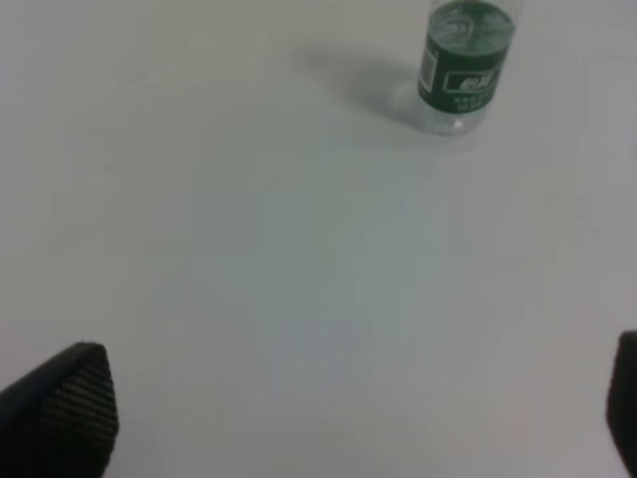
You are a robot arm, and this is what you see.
The spot at pixel (317,83) has a depth from the camera of 49.3 cm.
The depth of the spot at pixel (103,262) is 38.4 cm.
Between the spot at pixel (127,368) and the spot at pixel (531,52), the one that lies farther from the camera is the spot at pixel (531,52).
The picture puts the spot at pixel (286,340) at a depth of 34.8 cm.
